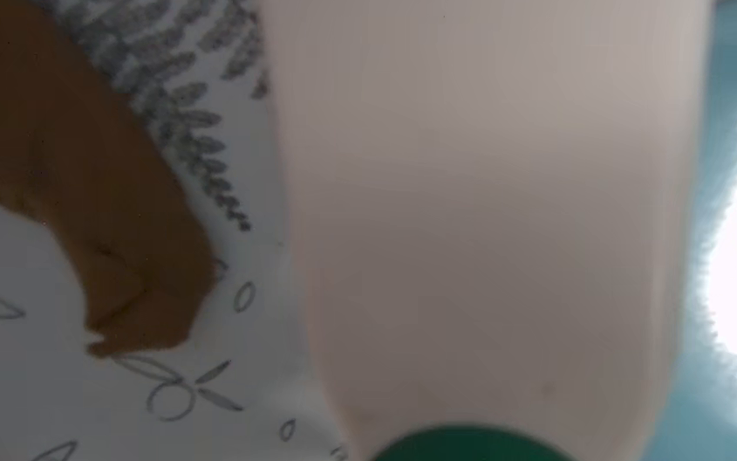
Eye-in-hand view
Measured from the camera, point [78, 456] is 104 millimeters away.
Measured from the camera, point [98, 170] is 94 millimeters away.
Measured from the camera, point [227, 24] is 92 millimeters away.
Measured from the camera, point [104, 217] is 95 millimeters away.
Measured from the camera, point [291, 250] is 100 millimeters away.
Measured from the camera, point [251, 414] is 106 millimeters away.
